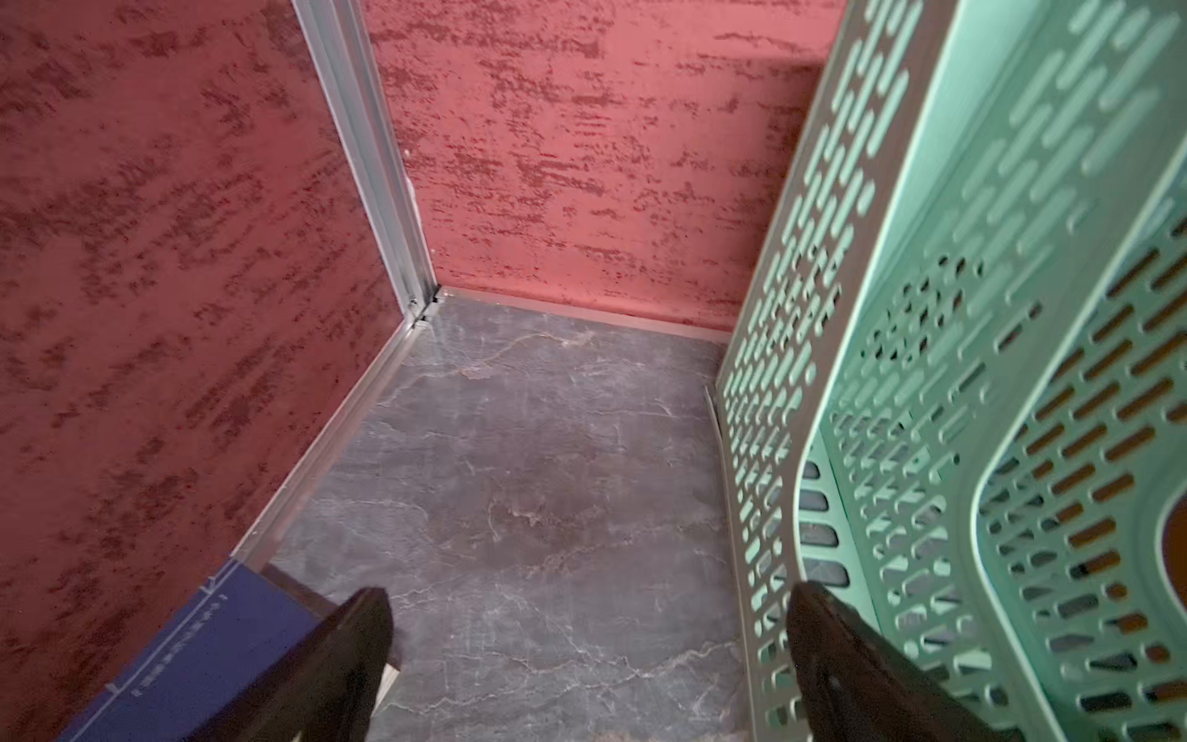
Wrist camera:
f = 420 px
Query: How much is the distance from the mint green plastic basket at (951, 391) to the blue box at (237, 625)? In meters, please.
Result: 0.403
